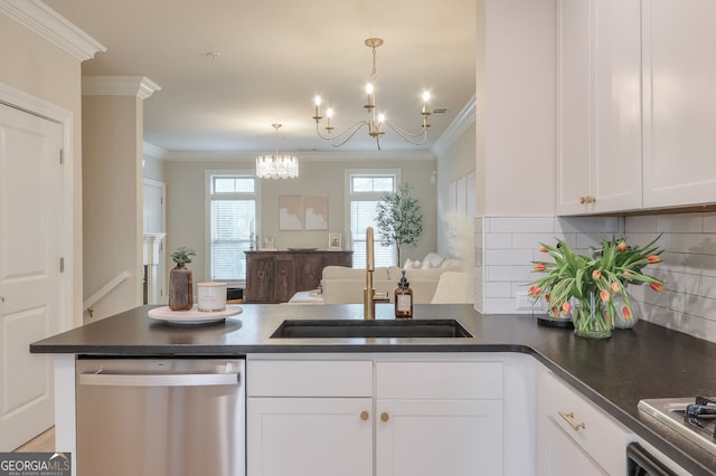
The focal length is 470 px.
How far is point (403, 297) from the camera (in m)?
2.04
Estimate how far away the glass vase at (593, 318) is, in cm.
166.8
